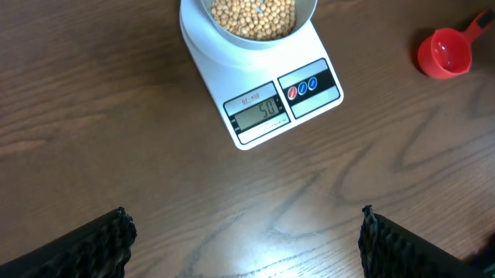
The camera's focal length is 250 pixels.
From the wrist camera view, how far is the white scale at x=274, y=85 from the fingertips?
1: 232 mm 2: 116 mm 3: 461 mm 4: 58 mm
1
the scoop at x=444, y=52 less than 950 mm from the end effector fingertips
1: No 2: Yes
2
How far forward is the display, measured from the fingertips along where the gripper points?
1: 137 mm 2: 215 mm
2
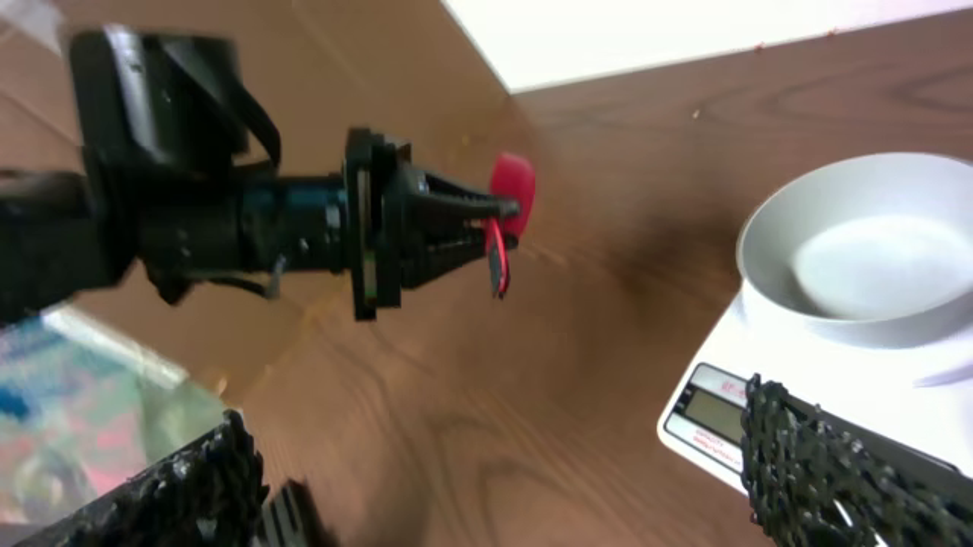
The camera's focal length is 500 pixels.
From the wrist camera view, how far is the scale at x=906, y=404 from the fingertips?
1: 565 mm 2: 276 mm 3: 135 mm
2
